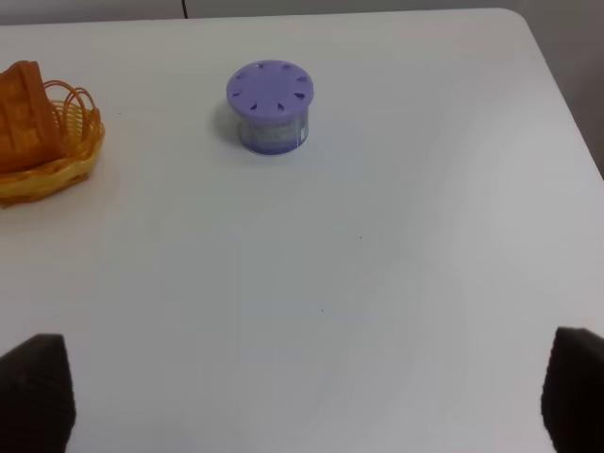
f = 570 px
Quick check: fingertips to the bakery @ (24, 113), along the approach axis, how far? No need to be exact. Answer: 371 millimeters.
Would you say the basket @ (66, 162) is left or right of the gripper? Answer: Left.
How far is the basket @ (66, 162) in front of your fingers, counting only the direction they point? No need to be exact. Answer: 364 millimeters.
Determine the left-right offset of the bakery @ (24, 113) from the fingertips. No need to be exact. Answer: 228 millimeters left.
